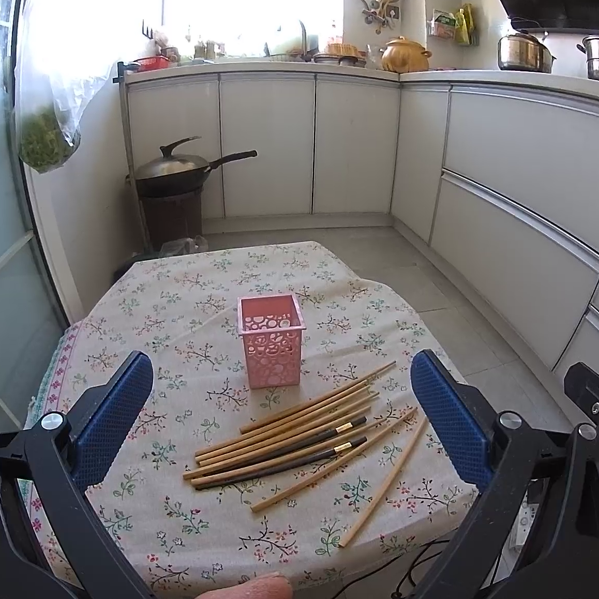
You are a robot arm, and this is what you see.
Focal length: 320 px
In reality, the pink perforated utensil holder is 3 inches wide.
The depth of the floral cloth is 21 inches.
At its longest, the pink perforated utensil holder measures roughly 5 inches.
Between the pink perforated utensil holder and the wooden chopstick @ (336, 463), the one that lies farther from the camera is the pink perforated utensil holder.
